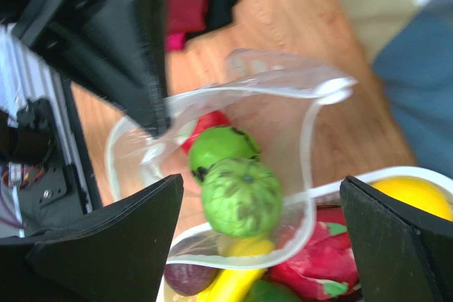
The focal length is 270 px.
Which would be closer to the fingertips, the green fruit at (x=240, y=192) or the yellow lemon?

Between the green fruit at (x=240, y=192) and the yellow lemon, the end effector is closest to the green fruit.

